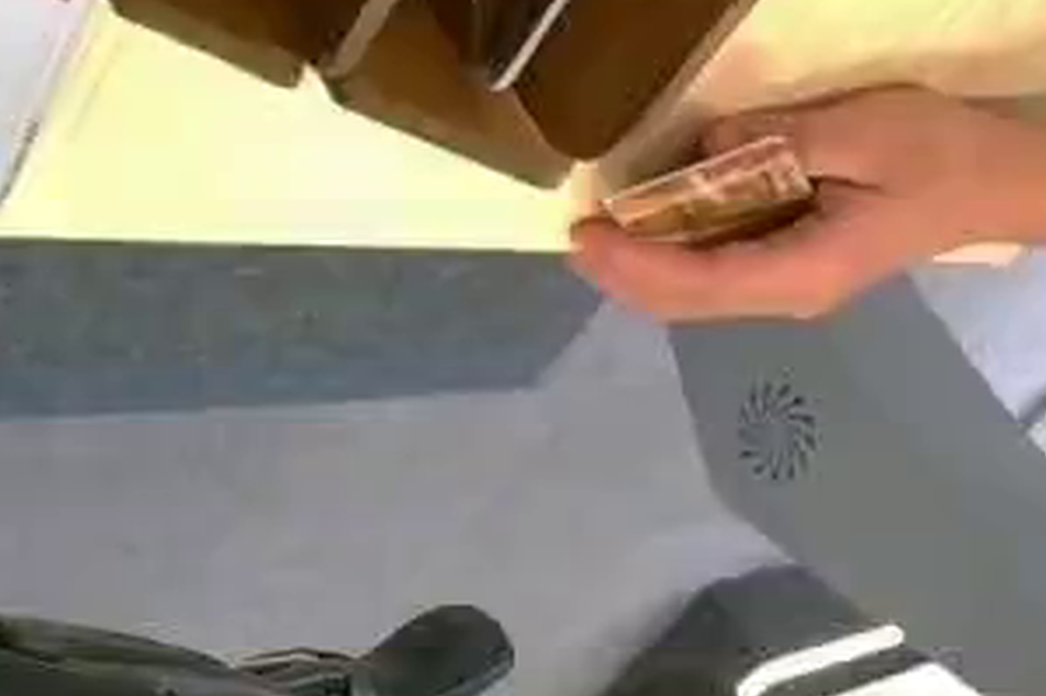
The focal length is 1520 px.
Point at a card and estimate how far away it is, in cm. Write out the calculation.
Position in the image: (743, 190)
Edges: (627, 232), (806, 172)
Size in pixels = sqrt((806 - 627)^2 + (232 - 172)^2) = 189 px
Real size ≈ 5.5 cm
Distance = focal length * real size / size in pixels = 1520 * 5.5 / 189 = 44.2 cm
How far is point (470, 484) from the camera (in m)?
2.410
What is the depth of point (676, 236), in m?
0.445
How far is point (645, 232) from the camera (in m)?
0.442
